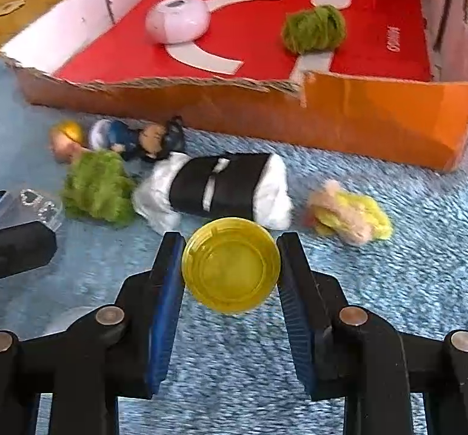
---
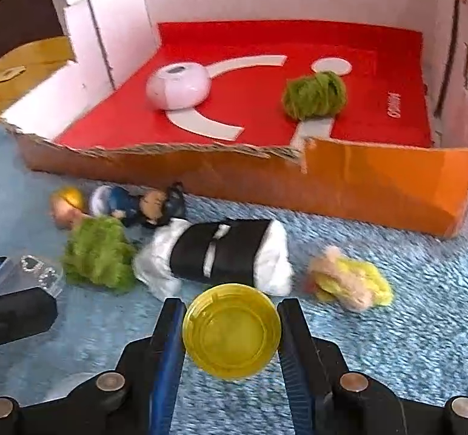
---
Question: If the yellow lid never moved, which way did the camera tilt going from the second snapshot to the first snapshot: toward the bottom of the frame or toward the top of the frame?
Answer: toward the bottom of the frame

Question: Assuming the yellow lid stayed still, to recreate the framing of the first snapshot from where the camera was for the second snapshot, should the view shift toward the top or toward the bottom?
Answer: toward the bottom

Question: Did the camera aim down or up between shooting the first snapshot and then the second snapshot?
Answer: up

